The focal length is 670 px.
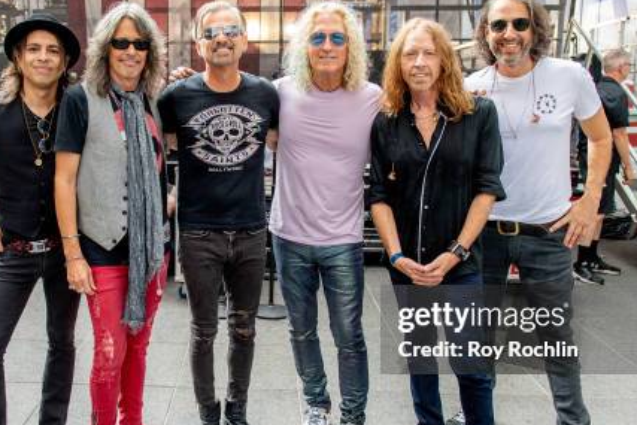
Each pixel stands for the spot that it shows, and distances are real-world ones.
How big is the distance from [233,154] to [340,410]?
136cm

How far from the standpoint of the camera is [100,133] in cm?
250

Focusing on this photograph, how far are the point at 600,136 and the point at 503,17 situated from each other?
64 cm

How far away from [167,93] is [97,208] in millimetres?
582

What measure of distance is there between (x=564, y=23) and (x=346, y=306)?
553cm

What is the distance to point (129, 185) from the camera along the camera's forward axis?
2.56m

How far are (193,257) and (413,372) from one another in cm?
103

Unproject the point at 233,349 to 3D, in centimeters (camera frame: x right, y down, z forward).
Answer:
(-39, 62, 304)

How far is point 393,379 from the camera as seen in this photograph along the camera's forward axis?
3.97 m

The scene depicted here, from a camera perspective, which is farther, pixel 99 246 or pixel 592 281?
pixel 592 281

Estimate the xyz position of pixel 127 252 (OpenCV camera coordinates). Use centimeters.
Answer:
(-76, 16, 264)

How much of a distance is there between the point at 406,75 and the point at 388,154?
308 millimetres

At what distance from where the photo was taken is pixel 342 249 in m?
2.87

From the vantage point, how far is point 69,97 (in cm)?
248

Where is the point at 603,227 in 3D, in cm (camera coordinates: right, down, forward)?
(361, 19, 866)

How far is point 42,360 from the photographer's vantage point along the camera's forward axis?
4148 millimetres

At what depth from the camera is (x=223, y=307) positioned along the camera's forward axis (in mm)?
5435

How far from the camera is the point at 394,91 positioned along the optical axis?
2.66m

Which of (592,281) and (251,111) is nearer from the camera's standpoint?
(251,111)

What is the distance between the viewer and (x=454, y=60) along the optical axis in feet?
8.55

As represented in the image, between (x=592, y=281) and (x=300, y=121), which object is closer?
(x=300, y=121)
